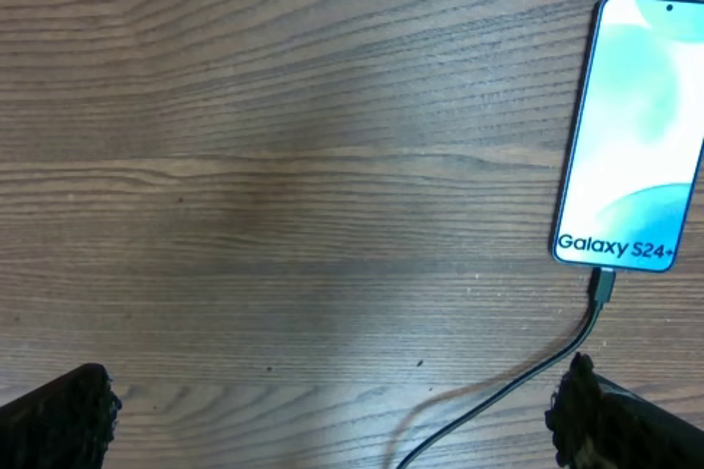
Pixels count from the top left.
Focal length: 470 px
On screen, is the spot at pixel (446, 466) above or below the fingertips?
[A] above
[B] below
B
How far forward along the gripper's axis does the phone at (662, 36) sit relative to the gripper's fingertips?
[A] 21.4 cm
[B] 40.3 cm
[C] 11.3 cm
A
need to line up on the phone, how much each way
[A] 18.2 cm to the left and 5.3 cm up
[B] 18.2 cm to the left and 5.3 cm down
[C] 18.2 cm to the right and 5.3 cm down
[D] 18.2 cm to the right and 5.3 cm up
D
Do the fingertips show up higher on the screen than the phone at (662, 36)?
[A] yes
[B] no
B
